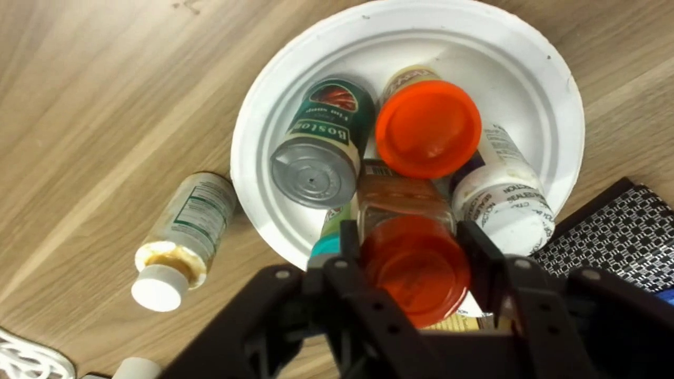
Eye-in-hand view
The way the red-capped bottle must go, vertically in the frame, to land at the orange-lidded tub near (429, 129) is up.
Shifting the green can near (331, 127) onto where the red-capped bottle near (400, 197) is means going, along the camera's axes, 1.2 inches right, 1.3 inches down and 0.4 inches back.
